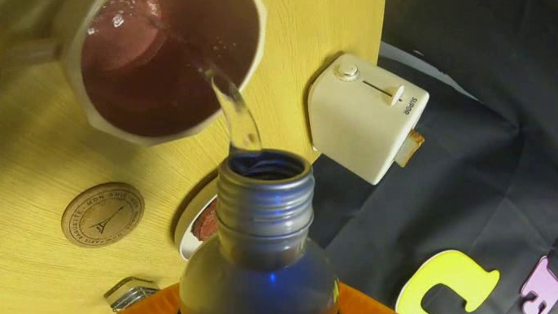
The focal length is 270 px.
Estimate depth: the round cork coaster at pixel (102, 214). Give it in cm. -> 20.3
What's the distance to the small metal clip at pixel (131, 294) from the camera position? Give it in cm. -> 27.0
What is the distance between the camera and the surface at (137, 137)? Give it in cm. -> 8.3
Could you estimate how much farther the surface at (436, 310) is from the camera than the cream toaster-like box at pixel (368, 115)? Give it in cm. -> 14.6
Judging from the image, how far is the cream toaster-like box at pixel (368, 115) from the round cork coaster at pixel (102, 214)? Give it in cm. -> 33.3
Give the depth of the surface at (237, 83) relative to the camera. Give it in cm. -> 11.2
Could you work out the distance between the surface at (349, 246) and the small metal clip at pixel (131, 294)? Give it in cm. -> 47.2
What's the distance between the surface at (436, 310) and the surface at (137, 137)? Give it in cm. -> 75.2
